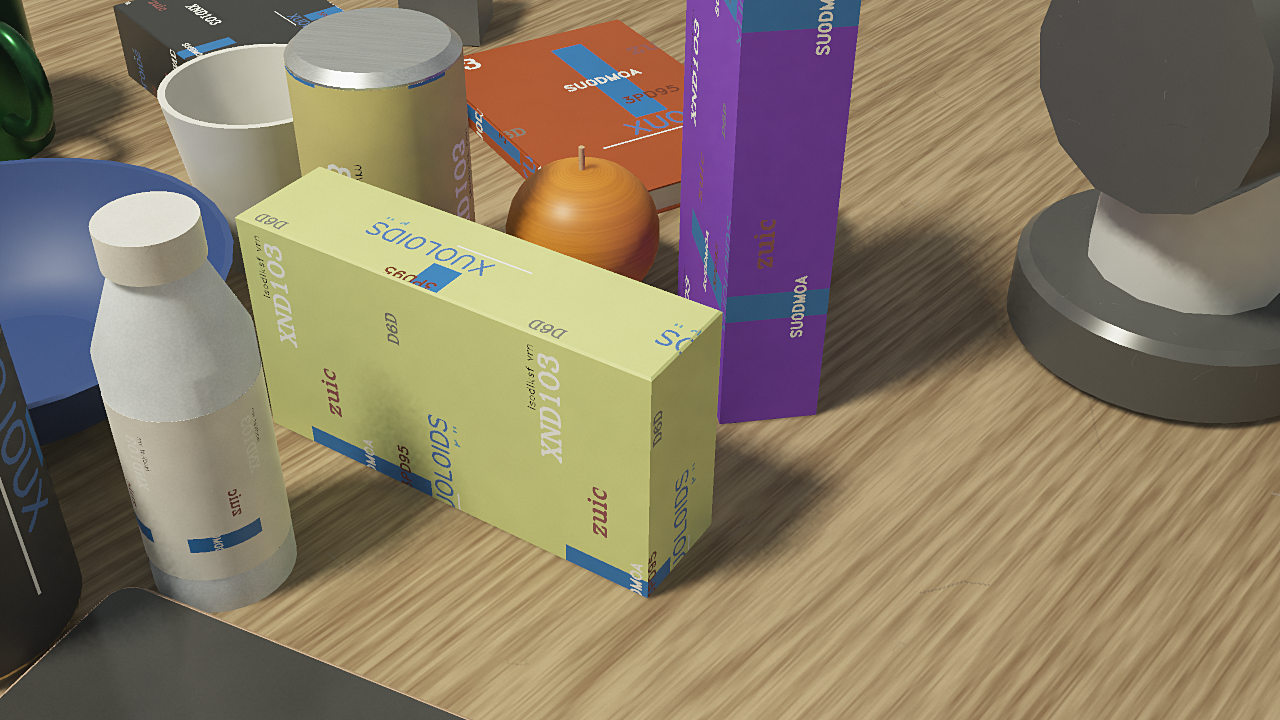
Query: depth from camera for the bottle near column 188, row 407
Result: Approx. 40.6 centimeters.
Query: What is the depth value of pixel column 747, row 50?
Result: Approx. 44.2 centimeters.
Query: In terms of depth, which comes first from the camera: pixel column 689, row 411 or pixel column 1102, row 203?
Result: Pixel column 689, row 411.
Query: How far is it from the box near column 489, row 372 over to the bottle near column 188, row 407?
Result: Approx. 9.2 centimeters.
Query: Please report the distance between the lens and pixel column 102, row 704.
Result: Approx. 41.5 centimeters.
Query: What is the distance between pixel column 1102, row 203 and pixel column 1116, row 578, measured point to point?
Result: Approx. 15.8 centimeters.
Query: How far into the scene is the box near column 489, row 372, counting from the camera?
Result: Approx. 44.6 centimeters.
